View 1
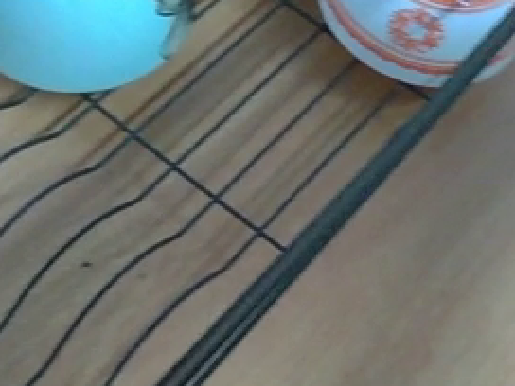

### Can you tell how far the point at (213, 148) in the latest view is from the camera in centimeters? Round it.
The depth is 38cm.

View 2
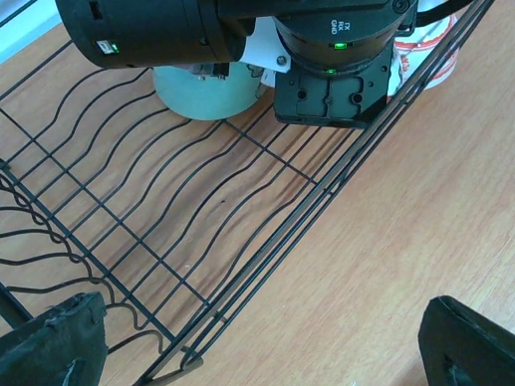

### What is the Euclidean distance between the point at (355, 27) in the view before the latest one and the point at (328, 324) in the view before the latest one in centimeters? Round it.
Estimated: 15cm.

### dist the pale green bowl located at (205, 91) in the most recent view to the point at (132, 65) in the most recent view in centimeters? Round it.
Close to 20cm.

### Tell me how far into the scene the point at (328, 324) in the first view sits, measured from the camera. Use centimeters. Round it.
It's about 35cm away.

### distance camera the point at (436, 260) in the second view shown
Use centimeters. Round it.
It's roughly 33cm from the lens.

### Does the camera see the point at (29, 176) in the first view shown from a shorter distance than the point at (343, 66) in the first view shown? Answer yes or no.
Yes

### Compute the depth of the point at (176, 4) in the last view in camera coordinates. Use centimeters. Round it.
Estimated at 13cm.

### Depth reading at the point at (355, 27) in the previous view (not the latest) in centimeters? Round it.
Its depth is about 38cm.

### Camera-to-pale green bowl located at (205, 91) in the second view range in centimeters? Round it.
Maybe 35cm.

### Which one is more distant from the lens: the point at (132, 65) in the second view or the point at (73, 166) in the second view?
The point at (73, 166) in the second view, by depth.

